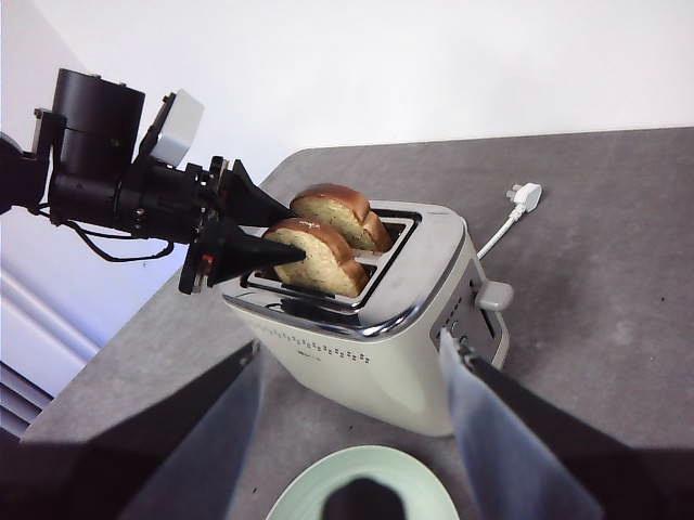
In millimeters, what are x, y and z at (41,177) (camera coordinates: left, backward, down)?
(223, -348, -58)

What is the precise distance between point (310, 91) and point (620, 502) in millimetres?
1003

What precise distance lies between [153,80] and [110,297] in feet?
2.07

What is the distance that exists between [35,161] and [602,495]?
0.39m

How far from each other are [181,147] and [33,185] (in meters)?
0.10

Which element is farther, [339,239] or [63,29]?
[63,29]

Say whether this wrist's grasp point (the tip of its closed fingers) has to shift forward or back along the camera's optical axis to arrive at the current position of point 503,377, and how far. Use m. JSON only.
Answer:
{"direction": "back", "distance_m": 0.027}

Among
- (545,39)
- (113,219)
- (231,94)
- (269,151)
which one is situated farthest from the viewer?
(269,151)

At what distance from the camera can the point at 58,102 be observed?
1.123 ft

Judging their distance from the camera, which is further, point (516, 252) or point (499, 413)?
point (516, 252)

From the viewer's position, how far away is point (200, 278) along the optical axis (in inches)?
15.16

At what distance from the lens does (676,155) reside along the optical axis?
61.0 cm

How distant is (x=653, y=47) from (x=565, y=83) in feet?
0.39

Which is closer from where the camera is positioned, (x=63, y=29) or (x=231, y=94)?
(x=231, y=94)

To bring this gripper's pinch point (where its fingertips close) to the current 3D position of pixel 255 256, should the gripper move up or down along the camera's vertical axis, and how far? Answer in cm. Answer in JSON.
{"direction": "up", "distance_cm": 2.8}

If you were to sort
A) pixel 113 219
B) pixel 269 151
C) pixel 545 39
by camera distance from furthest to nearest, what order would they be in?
pixel 269 151 → pixel 545 39 → pixel 113 219

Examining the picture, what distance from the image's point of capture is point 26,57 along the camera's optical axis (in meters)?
1.18

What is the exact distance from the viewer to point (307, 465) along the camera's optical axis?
0.53 meters

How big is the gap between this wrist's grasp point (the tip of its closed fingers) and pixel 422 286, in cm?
24.9

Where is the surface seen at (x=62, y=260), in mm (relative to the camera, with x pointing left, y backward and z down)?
(793, -1329, 6)

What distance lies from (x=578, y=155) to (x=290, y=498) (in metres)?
0.58

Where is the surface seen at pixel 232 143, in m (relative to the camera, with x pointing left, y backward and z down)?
(0.325, -1.295, -0.305)

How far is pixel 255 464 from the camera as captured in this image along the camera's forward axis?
0.56 m

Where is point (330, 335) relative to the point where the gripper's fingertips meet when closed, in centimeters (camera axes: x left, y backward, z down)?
(2.1, -26.4, 3.7)

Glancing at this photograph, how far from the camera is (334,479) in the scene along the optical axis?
1.600 ft

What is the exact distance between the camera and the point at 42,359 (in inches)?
52.20

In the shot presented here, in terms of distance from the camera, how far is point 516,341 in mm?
522
